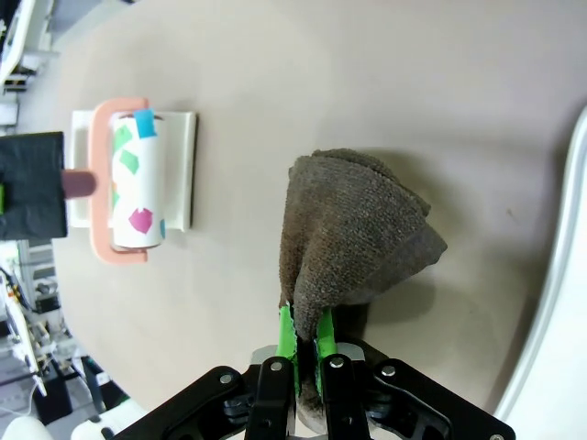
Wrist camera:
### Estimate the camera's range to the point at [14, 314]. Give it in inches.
62.1 inches

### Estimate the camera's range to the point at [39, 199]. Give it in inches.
8.0 inches

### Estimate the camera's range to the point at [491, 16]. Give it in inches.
5.8 inches

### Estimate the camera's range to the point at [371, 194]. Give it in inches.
4.7 inches

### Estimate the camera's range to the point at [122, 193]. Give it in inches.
9.4 inches

